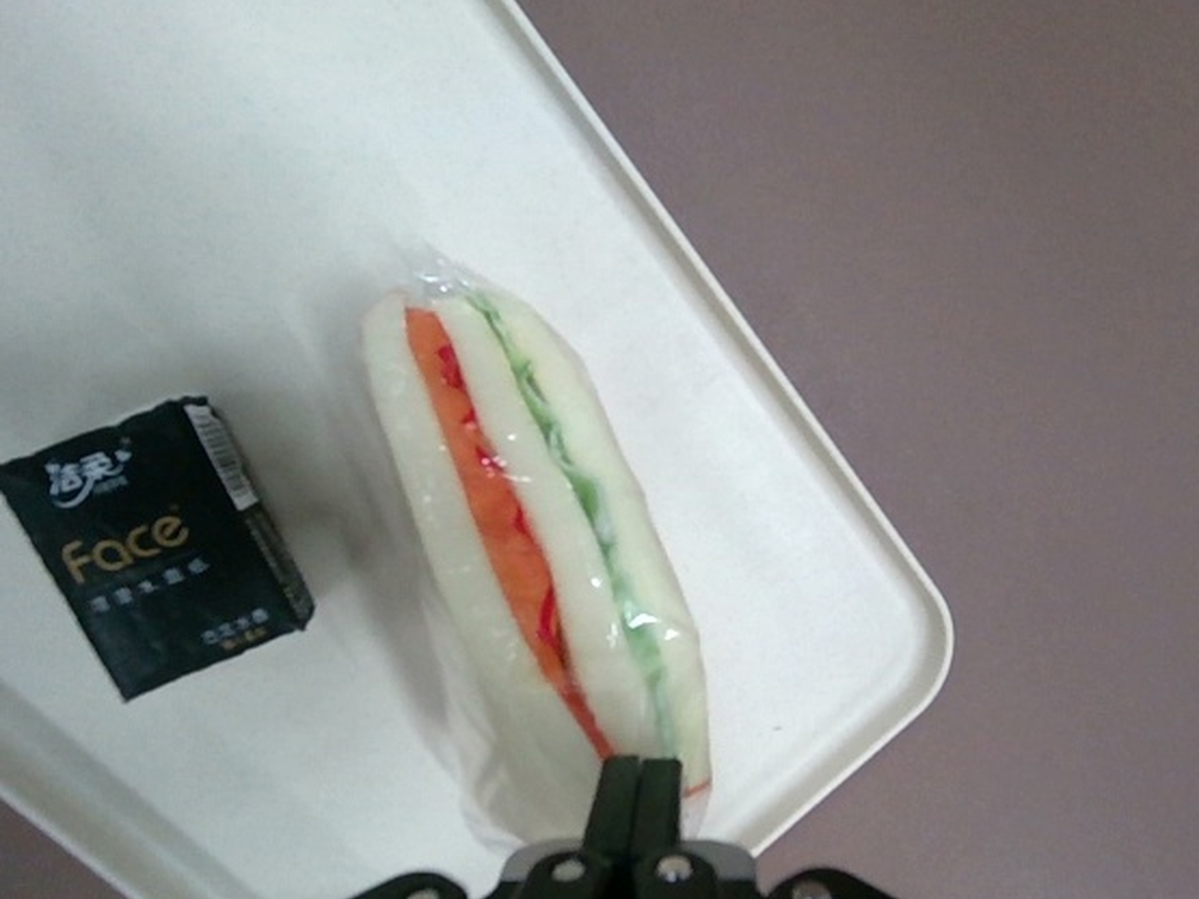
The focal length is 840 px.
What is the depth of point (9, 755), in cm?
25.3
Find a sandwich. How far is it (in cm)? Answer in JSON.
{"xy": [541, 578], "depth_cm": 16.4}
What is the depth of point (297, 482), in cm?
26.1
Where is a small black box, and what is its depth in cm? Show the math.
Location: (160, 541)
Edge pixels: (98, 428), (215, 662)
Size in the image = sqrt((215 - 98)^2 + (662 - 428)^2) = 262 px
Actual size: about 6.7 cm
Depth = focal length * actual size / size in the image = 840 * 6.7 / 262 = 21.5 cm
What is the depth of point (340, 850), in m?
0.284
